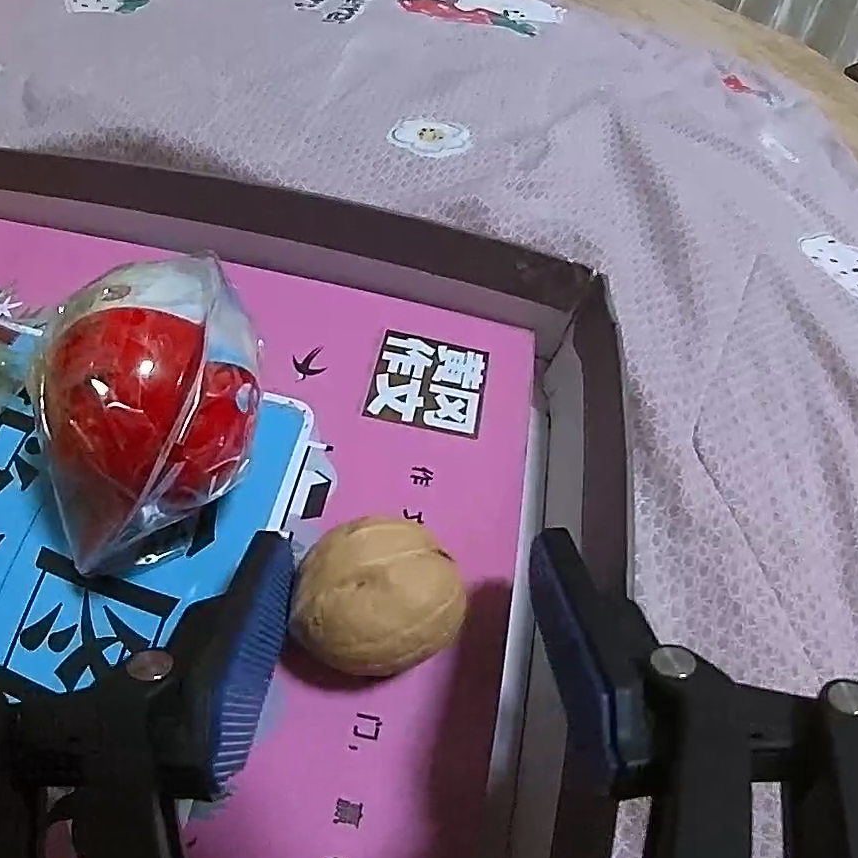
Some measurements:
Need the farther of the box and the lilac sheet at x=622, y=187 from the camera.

the lilac sheet

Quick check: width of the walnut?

approximately 3.3 cm

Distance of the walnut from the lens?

approximately 10.8 cm

